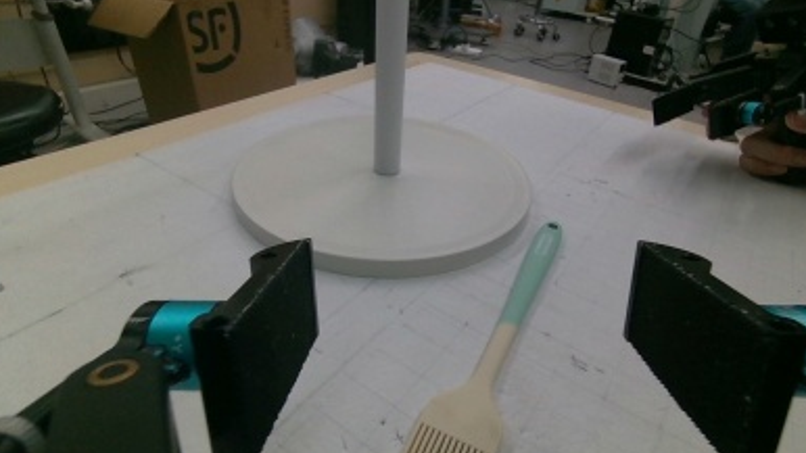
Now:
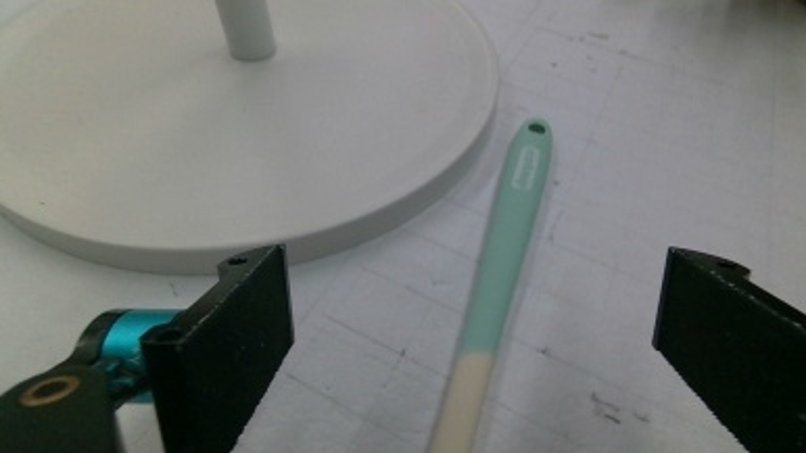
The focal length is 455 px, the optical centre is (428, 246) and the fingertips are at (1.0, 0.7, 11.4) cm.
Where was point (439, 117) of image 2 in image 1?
[493, 214]
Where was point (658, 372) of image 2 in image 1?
[613, 351]
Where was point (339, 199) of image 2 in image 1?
[433, 246]
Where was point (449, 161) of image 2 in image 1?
[497, 236]
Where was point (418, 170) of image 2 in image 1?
[480, 237]
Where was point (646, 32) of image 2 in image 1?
[634, 182]
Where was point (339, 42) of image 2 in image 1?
[436, 170]
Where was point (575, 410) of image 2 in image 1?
[561, 361]
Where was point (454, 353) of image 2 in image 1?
[495, 327]
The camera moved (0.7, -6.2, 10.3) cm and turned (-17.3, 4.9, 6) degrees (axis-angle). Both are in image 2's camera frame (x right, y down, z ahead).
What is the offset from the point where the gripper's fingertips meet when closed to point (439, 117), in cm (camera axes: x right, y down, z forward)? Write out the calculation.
In image 1: (493, 214)
Lens distortion: small
Corrected for the turn = (493, 214) rotated by (17.3, -4.9, -6) degrees = (445, 64)
Disparity in y = 64 - 117 = -53 px
Pixels from centre = 64 - 246 = -182 px
Depth = (focal length * move down - pixels from centre * move ahead) / disparity = (455 * (-6.2) - (-182) * 10.3) / (-53) = (-2821 - (-1874.6)) / (-53) = -946.4 / (-53) = 17.9 cm
Right of the camera = (x - centre x) * depth / focal length = (439 - 428) * 17.9 / 455 = 0.4 cm
Down from the camera = (y - centre y) * depth / focal length = (117 - 246) * 17.9 / 455 = -5.1 cm
Offset = (right, down, depth) - fingertips = (0.4, -5.1, 17.9) - (1.0, 0.7, 11.4) = (-0.6, -5.8, 6.5) cm
Between the fingers? no
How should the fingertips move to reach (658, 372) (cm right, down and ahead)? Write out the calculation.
In image 1: (613, 351)
Lens distortion: small
Corrected for the turn = (613, 351) rotated by (17.3, -4.9, -6) degrees = (569, 194)
Disparity in y = 194 - 372 = -178 px
Pixels from centre = 194 - 246 = -52 px
Depth = (focal length * move down - pixels from centre * move ahead) / disparity = (455 * (-6.2) - (-52) * 10.3) / (-178) = (-2821 - (-535.6)) / (-178) = -2285.4 / (-178) = 12.8 cm
Right of the camera = (x - centre x) * depth / focal length = (658 - 428) * 12.8 / 455 = 6.5 cm
Down from the camera = (y - centre y) * depth / focal length = (372 - 246) * 12.8 / 455 = 3.5 cm
Offset = (right, down, depth) - fingertips = (6.5, 3.5, 12.8) - (1.0, 0.7, 11.4) = (5.5, 2.8, 1.4) cm
Between the fingers? no
